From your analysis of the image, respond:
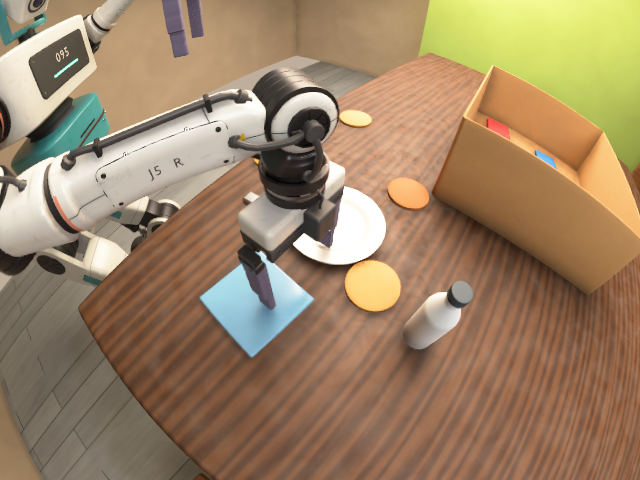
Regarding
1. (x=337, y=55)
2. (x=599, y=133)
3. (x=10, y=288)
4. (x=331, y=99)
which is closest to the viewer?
(x=331, y=99)

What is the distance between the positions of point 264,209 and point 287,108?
0.374ft

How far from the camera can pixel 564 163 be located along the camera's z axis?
72.4 cm

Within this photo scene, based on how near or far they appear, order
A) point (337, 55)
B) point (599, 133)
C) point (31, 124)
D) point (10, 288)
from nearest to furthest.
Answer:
point (31, 124)
point (599, 133)
point (10, 288)
point (337, 55)

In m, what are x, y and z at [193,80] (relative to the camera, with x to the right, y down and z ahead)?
(-1.165, -1.469, 2.133)

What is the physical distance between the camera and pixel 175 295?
0.41 meters

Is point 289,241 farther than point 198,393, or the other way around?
point 198,393

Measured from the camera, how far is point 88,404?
80.2 centimetres

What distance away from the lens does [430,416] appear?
32.1 cm

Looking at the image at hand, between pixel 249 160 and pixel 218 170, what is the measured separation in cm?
118.0

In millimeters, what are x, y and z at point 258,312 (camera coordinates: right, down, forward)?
(-91, 107, 401)

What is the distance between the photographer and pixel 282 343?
0.38 metres

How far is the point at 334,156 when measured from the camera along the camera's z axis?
2.068 feet

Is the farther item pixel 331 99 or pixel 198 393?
pixel 198 393

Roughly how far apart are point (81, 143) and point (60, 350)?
3.924 feet

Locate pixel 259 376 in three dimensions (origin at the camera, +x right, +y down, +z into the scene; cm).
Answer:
(-8.3, 18.8, 35.2)

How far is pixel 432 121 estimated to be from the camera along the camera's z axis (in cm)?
76.9

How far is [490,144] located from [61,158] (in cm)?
56.2

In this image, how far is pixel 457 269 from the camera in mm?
464

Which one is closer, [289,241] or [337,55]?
[289,241]

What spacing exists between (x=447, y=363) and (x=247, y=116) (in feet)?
1.34

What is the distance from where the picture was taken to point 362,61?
2638mm

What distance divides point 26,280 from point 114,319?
5.623 feet
